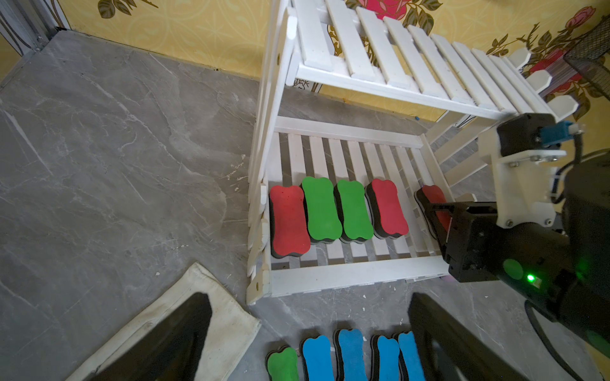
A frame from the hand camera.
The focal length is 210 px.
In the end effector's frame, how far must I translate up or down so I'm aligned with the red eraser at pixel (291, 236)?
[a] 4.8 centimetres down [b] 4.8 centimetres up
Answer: a
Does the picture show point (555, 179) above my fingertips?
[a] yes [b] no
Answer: a
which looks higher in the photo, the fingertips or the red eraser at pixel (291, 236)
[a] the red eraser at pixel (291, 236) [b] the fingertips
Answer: a
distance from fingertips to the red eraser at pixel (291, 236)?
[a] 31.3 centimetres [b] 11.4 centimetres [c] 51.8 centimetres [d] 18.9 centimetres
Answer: b
